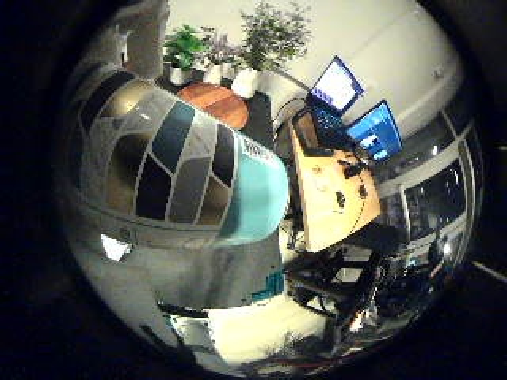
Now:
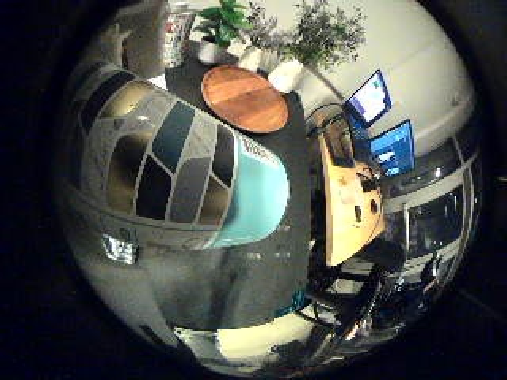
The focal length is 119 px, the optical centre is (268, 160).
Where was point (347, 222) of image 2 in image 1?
[327, 209]
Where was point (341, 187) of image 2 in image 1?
[317, 175]
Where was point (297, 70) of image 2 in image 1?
[252, 76]
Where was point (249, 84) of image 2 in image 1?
[215, 96]
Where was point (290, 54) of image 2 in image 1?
[241, 64]
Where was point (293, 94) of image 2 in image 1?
[262, 95]
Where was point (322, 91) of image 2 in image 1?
[287, 87]
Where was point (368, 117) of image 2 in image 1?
[339, 105]
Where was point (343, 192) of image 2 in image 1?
[319, 180]
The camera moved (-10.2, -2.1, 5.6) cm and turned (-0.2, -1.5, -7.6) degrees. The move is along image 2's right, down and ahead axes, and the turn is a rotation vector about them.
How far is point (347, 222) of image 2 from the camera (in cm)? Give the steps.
In image 1: (327, 209)
Lens distortion: too large to triangulate
Estimated depth ≈ 43.5 cm
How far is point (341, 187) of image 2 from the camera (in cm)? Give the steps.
In image 1: (317, 175)
Lens distortion: too large to triangulate
Estimated depth ≈ 49.5 cm
